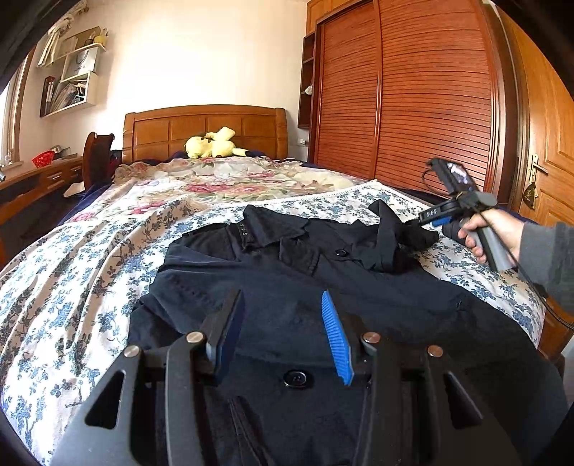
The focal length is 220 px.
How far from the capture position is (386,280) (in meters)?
0.32

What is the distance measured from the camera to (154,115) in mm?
1366

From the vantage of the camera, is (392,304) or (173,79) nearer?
(392,304)

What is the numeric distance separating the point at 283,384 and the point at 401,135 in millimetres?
1161

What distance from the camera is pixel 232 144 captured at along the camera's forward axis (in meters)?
1.56

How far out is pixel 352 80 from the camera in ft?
3.75

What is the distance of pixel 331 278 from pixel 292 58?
2.26 metres

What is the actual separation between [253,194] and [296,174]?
475 millimetres

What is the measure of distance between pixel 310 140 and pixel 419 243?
58.56 inches

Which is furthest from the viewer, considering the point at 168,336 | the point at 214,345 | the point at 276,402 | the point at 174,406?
the point at 168,336

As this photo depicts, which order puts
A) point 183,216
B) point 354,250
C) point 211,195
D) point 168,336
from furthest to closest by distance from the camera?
point 211,195
point 183,216
point 354,250
point 168,336

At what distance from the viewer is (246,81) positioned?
5.282 feet

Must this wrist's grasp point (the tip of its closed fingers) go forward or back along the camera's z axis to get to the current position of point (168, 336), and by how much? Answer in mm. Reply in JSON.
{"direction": "forward", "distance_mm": 64}

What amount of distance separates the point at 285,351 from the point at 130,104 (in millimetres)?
2100

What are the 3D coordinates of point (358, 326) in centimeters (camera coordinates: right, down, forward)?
(3.1, 3.8, 8.5)

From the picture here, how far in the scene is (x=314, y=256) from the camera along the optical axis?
400mm

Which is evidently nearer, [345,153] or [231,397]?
[231,397]

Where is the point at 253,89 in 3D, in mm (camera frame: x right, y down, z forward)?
(-286, -1365, 1666)

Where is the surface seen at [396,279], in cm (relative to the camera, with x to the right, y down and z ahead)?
(18.3, 6.7, 32.3)

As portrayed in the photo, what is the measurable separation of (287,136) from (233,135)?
1.790 feet

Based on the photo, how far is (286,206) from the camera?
67.7 centimetres

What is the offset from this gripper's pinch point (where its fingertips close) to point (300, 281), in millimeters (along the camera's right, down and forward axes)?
(22, 28, 186)

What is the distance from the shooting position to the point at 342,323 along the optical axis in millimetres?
86

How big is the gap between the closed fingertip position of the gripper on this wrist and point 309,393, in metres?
0.10

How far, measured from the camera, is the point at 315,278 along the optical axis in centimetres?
34.3

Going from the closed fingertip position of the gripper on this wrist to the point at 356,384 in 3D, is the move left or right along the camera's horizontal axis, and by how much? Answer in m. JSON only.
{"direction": "right", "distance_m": 0.024}

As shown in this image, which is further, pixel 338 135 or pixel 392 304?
pixel 338 135
